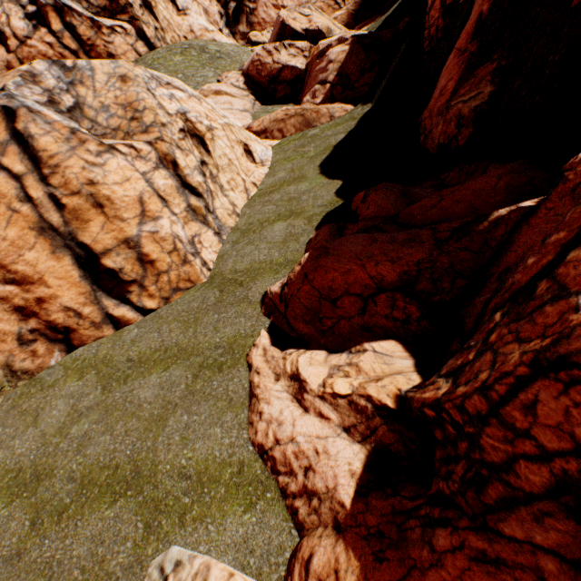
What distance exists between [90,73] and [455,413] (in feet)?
50.0

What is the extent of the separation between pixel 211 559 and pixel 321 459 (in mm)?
2367

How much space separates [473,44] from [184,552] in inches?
585

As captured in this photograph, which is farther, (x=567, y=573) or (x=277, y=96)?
(x=277, y=96)

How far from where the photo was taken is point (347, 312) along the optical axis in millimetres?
6918

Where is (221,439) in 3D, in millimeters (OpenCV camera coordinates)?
(-1461, 3141, 6109)

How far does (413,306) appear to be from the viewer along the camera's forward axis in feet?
20.4

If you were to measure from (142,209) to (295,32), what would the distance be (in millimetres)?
27696

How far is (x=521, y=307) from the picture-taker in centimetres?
351

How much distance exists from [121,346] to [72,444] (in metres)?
2.90

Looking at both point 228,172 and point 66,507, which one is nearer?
point 66,507

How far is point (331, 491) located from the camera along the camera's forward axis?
4582mm

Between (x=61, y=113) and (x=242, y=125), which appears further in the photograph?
(x=242, y=125)

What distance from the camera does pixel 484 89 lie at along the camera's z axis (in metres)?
8.27

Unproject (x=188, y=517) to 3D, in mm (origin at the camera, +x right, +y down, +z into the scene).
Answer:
(-1855, 4131, 5277)

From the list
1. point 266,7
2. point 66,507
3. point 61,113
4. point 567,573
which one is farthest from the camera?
point 266,7

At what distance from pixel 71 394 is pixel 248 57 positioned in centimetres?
4903

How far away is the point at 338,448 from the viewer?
5.04 m

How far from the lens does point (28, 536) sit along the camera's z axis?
6.02m

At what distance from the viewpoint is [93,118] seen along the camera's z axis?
10.6 meters

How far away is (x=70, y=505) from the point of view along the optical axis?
6.18m

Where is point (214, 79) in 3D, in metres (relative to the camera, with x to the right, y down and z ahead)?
(-8.65, -24.09, 33.16)

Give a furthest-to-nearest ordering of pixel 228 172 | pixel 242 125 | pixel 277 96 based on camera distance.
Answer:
pixel 277 96
pixel 242 125
pixel 228 172
